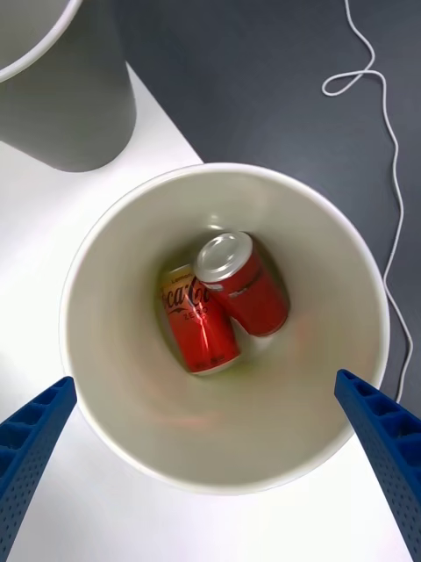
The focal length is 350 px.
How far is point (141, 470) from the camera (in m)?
0.21
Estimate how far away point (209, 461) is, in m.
0.24
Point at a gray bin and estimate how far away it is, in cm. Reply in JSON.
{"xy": [65, 84], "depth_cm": 26.8}
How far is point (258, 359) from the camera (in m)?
0.41
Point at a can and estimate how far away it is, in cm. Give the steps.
Position in the image: (234, 270)
Edge pixels: (218, 299), (268, 271)
Size in pixels = sqrt((268 - 218)^2 + (299 - 271)^2) = 57 px
Actual size: about 6.0 cm
Depth = focal length * actual size / size in pixels = 350 * 6.0 / 57 = 36.8 cm
